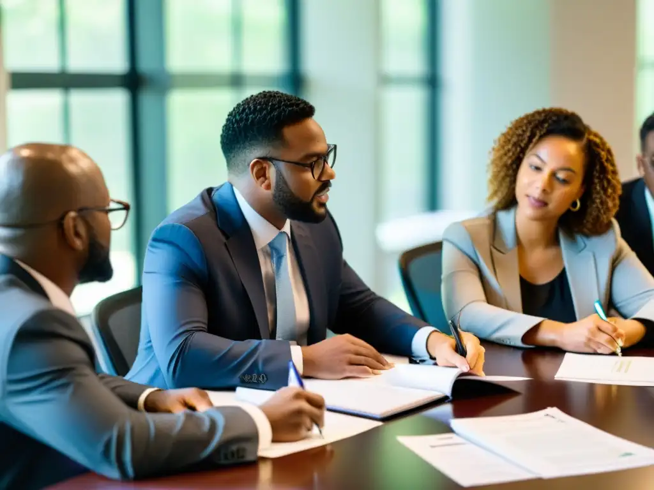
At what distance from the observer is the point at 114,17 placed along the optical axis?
4375 mm

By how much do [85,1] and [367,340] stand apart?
2214 millimetres

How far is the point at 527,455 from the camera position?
6.02 ft

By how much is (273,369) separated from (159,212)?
2.54 m

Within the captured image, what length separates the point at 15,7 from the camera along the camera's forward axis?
389cm

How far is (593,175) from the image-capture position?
3.27 m

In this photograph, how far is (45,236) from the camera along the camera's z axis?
66.2 inches

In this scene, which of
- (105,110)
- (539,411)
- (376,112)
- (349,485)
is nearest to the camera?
(349,485)

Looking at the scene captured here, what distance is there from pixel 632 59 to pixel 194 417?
549 cm

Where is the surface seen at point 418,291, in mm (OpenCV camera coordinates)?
(316, 163, 3338)

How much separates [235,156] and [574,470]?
51.4 inches

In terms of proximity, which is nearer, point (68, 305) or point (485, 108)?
point (68, 305)

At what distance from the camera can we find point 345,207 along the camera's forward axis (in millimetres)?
5602

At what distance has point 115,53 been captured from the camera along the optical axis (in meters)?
4.42

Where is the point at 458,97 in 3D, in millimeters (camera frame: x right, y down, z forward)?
(946, -1060, 6898)

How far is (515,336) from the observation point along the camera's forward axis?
2.83m

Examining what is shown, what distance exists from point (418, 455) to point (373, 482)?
6.7 inches

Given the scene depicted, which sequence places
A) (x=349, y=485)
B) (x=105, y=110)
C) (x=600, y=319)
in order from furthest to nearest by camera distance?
(x=105, y=110) → (x=600, y=319) → (x=349, y=485)

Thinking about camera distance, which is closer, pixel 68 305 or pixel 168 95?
pixel 68 305

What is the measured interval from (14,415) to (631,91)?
5.67 metres

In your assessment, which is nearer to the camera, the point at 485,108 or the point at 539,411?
the point at 539,411

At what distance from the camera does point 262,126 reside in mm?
2578

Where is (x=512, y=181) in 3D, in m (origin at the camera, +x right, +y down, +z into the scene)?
(0.64, -0.22, 3.30)
